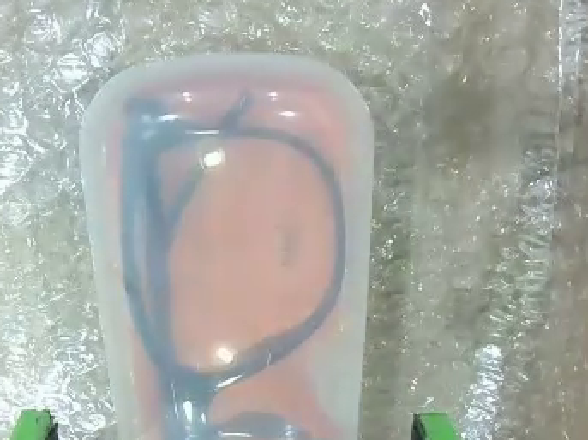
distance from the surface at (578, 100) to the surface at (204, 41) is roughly 0.094 metres
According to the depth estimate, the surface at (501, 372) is 0.170 metres from the camera.
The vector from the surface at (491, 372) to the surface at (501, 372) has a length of 0.003 metres.
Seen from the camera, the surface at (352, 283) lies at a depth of 0.138 metres.
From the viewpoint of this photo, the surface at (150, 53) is 0.142 metres away.
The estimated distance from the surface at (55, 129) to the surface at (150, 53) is 0.031 metres.
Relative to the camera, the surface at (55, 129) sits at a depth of 0.146 metres.
